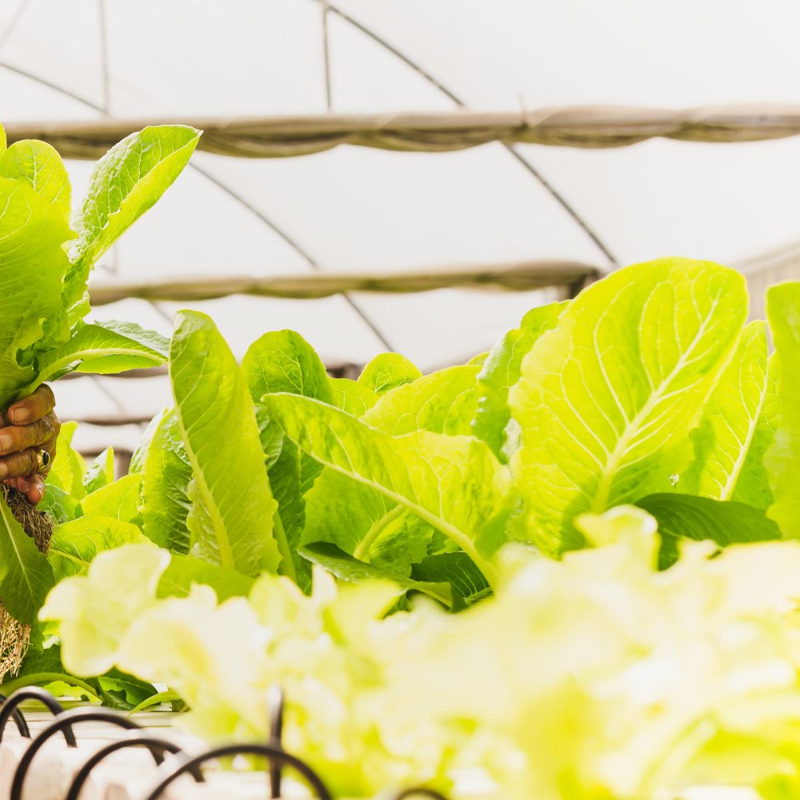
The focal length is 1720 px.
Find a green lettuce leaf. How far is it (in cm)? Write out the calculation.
Position in the image: (620, 390)
Edges: (522, 535), (707, 262)
Size in pixels = √((707 − 522)² + (535 − 262)²) = 330 px
Real size ≈ 18.2 cm
Depth = focal length × real size / size in pixels = 1720 × 18.2 / 330 = 94.9 cm
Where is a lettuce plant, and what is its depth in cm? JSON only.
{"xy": [25, 334], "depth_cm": 119.9}
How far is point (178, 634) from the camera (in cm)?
79.4
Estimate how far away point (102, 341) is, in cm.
122.5
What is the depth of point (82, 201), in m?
1.227
